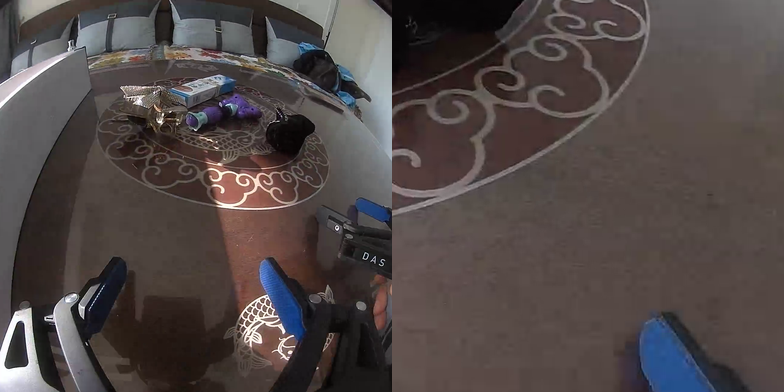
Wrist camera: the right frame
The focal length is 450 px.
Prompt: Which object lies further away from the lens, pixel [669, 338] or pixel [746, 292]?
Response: Pixel [746, 292].

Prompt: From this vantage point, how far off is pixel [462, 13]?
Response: 166 mm.

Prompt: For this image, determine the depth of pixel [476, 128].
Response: 154 mm.

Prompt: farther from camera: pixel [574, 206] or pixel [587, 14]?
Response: Pixel [587, 14].

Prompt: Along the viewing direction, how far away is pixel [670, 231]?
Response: 148 mm.

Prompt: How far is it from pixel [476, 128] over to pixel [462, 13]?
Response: 52 mm.

